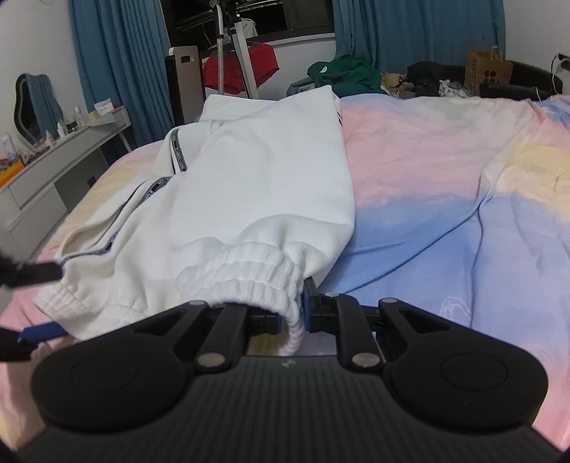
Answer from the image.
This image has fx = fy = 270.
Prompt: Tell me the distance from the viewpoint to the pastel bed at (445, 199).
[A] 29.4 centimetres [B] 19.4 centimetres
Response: [A] 29.4 centimetres

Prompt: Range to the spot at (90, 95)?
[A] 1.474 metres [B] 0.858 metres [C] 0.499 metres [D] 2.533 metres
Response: [A] 1.474 metres

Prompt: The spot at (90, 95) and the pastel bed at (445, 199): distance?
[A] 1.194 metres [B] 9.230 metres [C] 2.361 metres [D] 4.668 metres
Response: [C] 2.361 metres

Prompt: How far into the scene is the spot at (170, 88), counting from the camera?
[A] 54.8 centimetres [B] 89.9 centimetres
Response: [B] 89.9 centimetres

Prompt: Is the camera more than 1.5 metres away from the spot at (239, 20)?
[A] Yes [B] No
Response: [B] No

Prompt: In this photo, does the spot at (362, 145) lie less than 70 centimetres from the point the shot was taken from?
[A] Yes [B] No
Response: [A] Yes

